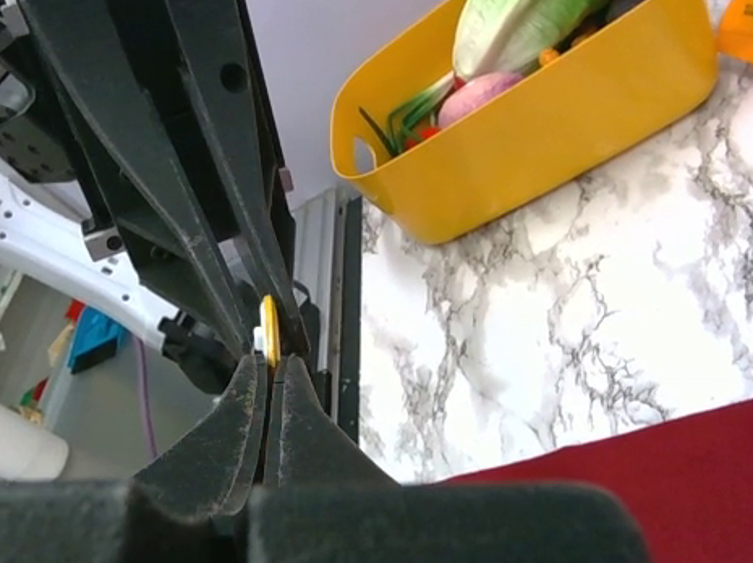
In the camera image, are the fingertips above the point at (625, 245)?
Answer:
No.
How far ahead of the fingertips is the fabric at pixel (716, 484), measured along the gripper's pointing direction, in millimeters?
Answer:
50 mm in the pointing direction.
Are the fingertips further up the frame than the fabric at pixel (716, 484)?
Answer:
Yes.
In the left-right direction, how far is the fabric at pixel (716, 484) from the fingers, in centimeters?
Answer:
Just about 22.4 cm right.
